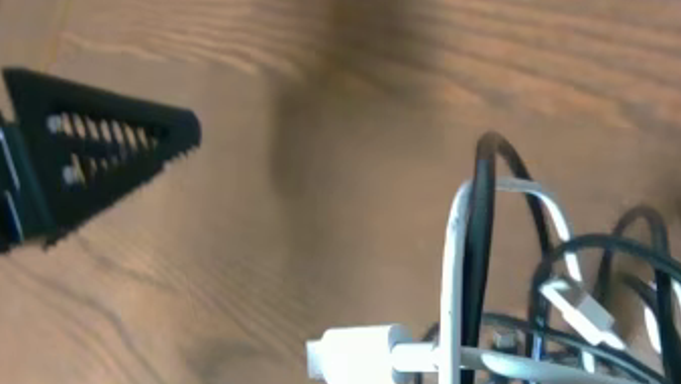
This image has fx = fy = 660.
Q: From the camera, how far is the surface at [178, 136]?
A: 31.7cm.
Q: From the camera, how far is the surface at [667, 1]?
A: 28.6cm.
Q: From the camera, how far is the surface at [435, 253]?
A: 35.2cm.
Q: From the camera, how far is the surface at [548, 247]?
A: 30.0cm.
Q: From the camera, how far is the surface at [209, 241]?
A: 51.7cm.
